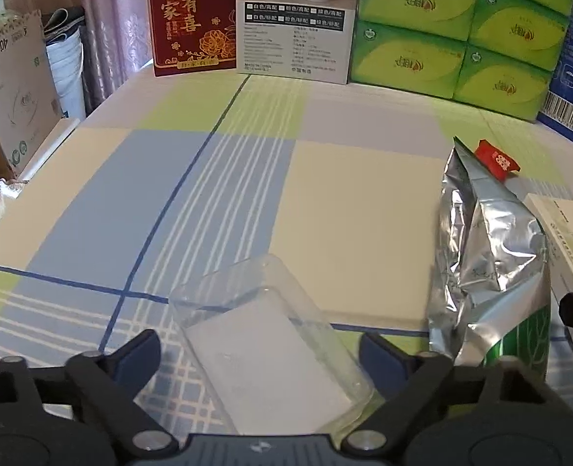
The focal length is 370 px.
**Question:** From where this photo was taken, how far away is point (419,105)?
**Answer:** about 385 millimetres

**Question:** Is point (251,338) set back farther from the camera than point (25,191)?
**Answer:** nope

**Question:** How far is point (229,187) from me, looking through this camera?
**Answer:** about 254 millimetres

**Question:** Estimate the distance from the camera to point (79,200).
**Answer:** about 236 millimetres

